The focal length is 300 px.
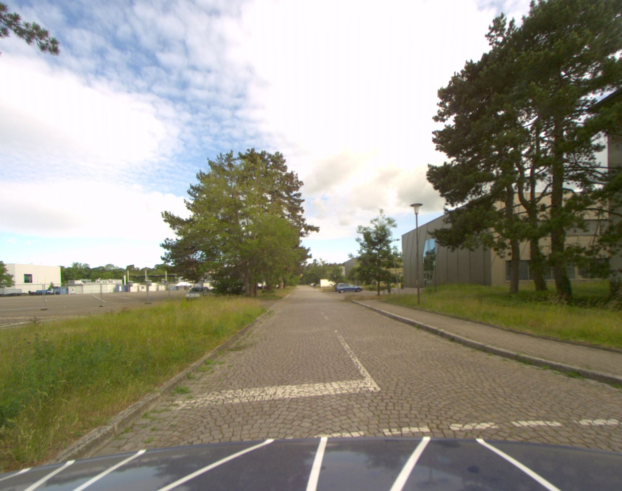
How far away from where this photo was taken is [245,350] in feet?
26.9

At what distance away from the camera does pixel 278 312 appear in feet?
60.3

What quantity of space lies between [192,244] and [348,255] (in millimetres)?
19415

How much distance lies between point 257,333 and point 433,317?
24.3ft

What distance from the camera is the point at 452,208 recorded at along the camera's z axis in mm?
20836

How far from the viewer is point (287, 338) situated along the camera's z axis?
9.13 metres

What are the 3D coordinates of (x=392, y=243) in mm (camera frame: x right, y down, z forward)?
(7456, -131, 27299)

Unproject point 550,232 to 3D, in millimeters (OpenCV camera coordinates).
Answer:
(10858, -568, 13416)

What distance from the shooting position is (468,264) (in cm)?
3416

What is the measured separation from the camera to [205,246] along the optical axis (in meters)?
30.2

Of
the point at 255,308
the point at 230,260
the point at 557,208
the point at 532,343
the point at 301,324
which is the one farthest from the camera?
the point at 230,260

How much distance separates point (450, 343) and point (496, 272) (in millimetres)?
26325

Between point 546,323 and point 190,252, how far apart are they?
34360mm

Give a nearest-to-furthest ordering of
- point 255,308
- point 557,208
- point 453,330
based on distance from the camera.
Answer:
1. point 453,330
2. point 255,308
3. point 557,208

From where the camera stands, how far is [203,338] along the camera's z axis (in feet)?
26.6

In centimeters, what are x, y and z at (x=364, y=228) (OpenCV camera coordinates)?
(514, -153, 2887)

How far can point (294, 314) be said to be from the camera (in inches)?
641

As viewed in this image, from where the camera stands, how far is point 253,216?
31378 millimetres

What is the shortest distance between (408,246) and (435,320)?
4510 cm

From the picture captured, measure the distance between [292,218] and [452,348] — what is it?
3759 centimetres

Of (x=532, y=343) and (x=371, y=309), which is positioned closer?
(x=532, y=343)

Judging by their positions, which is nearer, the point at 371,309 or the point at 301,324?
the point at 301,324

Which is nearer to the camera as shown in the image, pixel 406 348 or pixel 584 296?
pixel 406 348
